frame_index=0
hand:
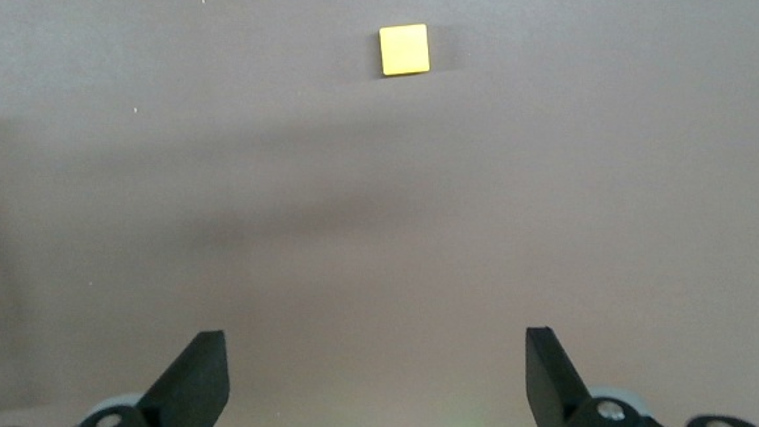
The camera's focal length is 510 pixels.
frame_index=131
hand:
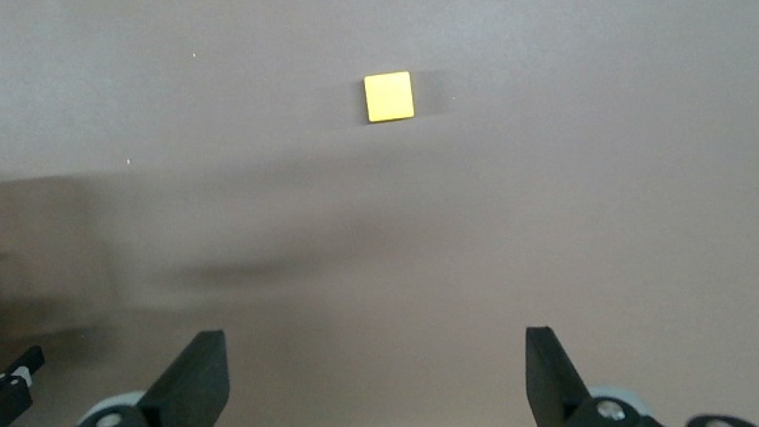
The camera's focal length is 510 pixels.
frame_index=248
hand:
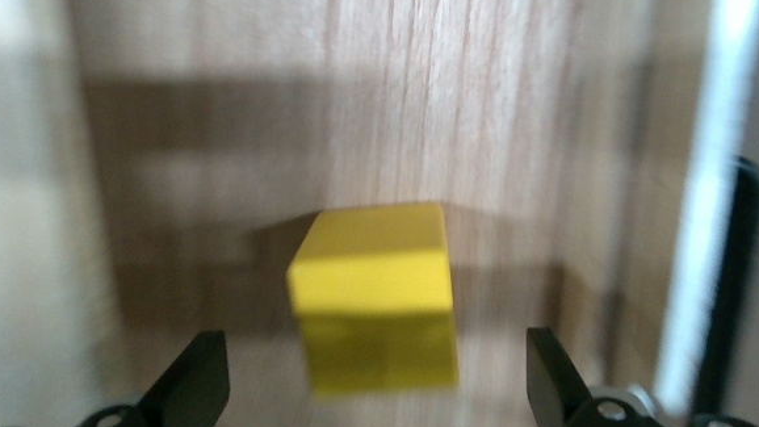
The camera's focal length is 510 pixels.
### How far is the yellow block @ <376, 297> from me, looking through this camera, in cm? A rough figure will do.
15 cm, roughly.

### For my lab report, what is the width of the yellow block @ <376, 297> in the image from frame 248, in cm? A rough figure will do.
About 5 cm.

